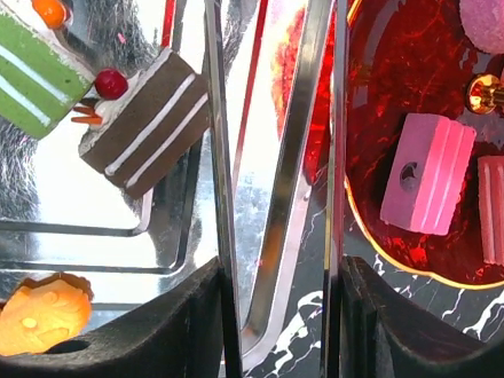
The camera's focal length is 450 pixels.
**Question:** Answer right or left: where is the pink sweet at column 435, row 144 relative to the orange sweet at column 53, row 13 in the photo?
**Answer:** right

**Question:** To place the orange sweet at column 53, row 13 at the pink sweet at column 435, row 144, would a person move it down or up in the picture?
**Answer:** down

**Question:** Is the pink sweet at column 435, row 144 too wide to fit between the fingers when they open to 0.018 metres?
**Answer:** yes

